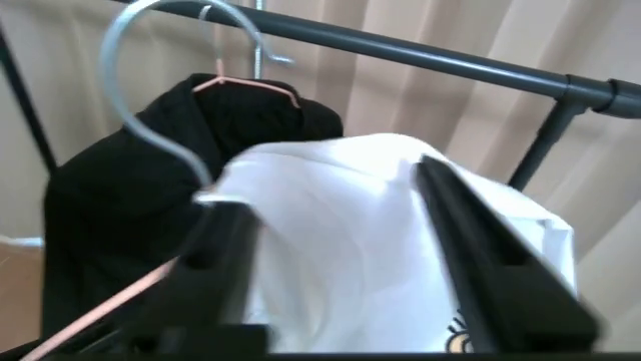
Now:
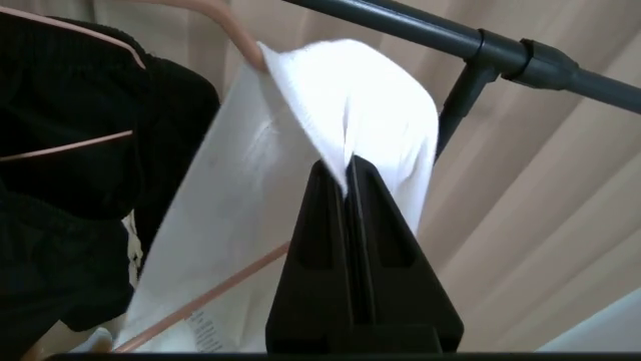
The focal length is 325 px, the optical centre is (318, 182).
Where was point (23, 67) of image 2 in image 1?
[231, 112]
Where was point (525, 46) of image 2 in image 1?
[611, 85]
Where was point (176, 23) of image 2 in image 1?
[312, 69]
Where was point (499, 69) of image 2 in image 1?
[587, 105]
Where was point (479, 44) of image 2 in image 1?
[565, 87]
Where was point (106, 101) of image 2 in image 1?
[270, 131]
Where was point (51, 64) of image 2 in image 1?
[245, 108]
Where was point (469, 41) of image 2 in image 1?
[556, 85]
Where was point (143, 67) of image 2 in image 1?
[297, 107]
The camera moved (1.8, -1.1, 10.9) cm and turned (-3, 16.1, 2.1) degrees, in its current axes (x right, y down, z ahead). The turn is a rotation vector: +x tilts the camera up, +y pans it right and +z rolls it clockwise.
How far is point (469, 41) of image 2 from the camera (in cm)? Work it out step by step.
Match in image 1: (556, 85)
Lens distortion: small
With the camera's turn undone = (556, 85) rotated by (3, -16.1, -2.1) degrees = (436, 75)
Parallax in y = 75 - 41 = 34 px
Pixels from centre = 75 - 182 = -107 px
Depth = (focal length * move down - pixels from centre * move ahead) / parallax = (325 * (-1.1) - (-107) * 10.9) / 34 = (-357.5 - (-1166.3)) / 34 = 808.8 / 34 = 23.8 cm
